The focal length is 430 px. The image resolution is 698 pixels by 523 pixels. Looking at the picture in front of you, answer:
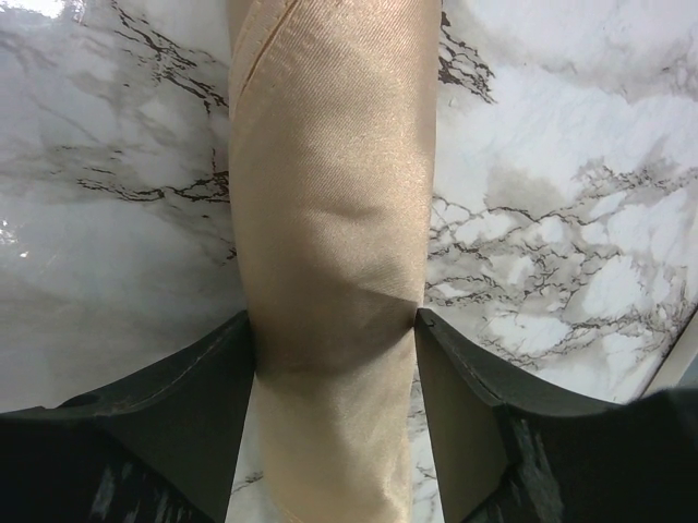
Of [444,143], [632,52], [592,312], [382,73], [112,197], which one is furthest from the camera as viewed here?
[592,312]

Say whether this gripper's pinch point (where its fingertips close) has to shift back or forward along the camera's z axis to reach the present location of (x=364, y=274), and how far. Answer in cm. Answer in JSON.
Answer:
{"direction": "back", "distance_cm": 3.0}

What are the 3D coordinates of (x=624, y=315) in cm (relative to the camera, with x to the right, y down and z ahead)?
(18.7, 3.6, 29.2)

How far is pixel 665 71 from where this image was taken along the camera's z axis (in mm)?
214

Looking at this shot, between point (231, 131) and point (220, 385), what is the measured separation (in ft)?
0.21

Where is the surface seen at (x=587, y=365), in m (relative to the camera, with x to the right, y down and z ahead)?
(0.162, 0.070, 0.292)

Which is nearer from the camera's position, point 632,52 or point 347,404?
point 347,404

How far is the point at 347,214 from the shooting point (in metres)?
0.11

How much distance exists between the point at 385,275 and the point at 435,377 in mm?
31

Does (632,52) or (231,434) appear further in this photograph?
(632,52)

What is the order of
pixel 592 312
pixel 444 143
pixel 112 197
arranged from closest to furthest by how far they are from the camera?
pixel 112 197, pixel 444 143, pixel 592 312

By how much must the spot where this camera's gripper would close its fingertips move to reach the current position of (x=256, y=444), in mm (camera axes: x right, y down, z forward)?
(-34, 56, 29)

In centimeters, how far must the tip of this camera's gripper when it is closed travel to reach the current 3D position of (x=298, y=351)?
2.6

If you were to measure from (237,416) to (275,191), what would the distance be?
0.07 meters

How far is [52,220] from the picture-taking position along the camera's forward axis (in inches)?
4.47

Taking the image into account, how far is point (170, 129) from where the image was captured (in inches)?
4.68

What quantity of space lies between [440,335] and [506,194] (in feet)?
0.34

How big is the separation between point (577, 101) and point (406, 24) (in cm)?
13.3

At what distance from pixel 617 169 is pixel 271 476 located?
22.5cm

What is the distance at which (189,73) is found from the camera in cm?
11.6

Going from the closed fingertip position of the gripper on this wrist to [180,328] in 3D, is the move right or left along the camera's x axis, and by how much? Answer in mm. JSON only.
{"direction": "left", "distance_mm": 51}

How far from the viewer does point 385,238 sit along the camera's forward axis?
118mm

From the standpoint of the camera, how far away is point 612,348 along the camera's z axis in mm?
301

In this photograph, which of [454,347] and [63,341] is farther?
[63,341]

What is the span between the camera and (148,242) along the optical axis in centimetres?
12.7

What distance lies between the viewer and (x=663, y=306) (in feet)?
1.04

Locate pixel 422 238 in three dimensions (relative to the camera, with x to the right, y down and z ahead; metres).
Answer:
(0.021, -0.008, 0.129)
